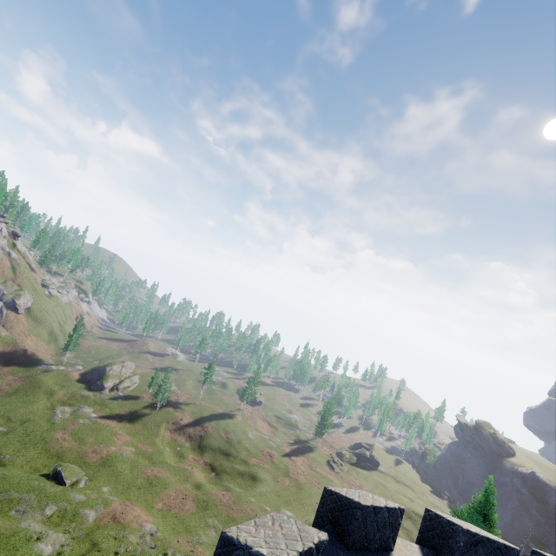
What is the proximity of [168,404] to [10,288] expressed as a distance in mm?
52694

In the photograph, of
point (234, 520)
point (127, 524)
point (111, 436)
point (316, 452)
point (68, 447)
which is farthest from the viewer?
point (316, 452)

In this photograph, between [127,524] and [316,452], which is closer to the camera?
[127,524]

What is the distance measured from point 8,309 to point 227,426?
63912 mm

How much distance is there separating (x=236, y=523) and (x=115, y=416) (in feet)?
113

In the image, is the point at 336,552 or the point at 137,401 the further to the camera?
the point at 137,401

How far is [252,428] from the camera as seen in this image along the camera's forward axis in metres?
78.2

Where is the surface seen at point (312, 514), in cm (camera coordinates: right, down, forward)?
(624, 4306, 5056)

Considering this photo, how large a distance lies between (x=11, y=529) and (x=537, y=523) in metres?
101

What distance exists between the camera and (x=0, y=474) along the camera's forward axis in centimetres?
3422

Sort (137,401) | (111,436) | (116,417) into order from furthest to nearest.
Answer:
(137,401), (116,417), (111,436)

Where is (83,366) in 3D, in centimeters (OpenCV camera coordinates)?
(-5147, 2337, 7369)

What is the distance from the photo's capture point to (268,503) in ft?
160

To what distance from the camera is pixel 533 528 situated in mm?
65312

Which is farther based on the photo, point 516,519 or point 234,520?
point 516,519

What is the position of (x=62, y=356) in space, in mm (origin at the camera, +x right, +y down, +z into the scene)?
(-59796, 21865, 77312)

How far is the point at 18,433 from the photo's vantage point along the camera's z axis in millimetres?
44500

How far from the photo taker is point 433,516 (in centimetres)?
729

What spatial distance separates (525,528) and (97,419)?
10073 centimetres

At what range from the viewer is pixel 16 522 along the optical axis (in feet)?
92.9

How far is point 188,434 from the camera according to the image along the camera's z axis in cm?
6569

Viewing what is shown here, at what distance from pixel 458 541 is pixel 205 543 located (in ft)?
137

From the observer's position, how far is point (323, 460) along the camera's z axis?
7350 centimetres
